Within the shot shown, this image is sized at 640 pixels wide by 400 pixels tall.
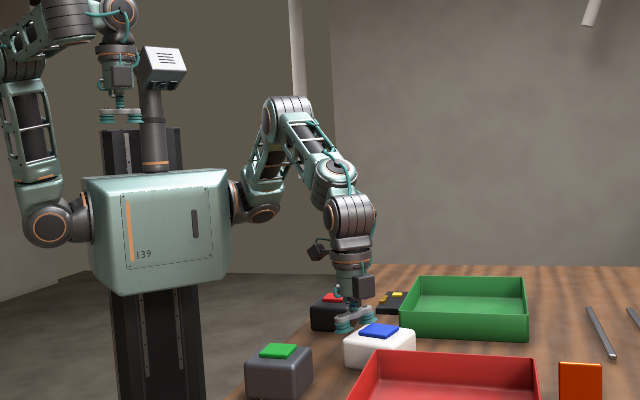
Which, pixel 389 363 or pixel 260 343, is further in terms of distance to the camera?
pixel 260 343

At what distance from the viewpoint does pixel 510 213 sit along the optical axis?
12.479ft

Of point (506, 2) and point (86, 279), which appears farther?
point (86, 279)

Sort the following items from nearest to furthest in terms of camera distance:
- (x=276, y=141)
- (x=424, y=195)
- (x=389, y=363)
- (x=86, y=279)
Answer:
(x=389, y=363), (x=276, y=141), (x=424, y=195), (x=86, y=279)

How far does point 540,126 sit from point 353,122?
4.057 feet

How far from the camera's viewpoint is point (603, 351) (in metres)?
0.91

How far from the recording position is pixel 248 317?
3.86 meters

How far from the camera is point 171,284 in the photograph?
1.34 meters

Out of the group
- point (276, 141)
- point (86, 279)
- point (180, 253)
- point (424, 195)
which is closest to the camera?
point (276, 141)

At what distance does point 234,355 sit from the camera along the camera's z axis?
3.17 meters

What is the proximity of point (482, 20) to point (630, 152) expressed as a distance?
1.24m

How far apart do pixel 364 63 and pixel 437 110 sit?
60.3 centimetres

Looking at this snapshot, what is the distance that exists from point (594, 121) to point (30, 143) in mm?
3359

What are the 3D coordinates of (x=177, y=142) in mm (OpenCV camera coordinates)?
(-380, -154, 1535)

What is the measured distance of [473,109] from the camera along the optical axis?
380.2 centimetres

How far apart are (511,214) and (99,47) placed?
3280 millimetres

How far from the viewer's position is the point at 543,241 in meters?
3.76

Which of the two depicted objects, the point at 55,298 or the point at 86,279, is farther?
the point at 86,279

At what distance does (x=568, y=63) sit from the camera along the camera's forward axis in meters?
3.60

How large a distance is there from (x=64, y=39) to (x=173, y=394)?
100.3cm

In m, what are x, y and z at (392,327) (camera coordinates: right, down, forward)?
(0.114, 0.201, 0.906)

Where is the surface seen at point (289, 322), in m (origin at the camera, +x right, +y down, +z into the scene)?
(-0.196, 0.789, 3.704)

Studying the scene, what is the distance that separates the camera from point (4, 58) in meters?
1.09
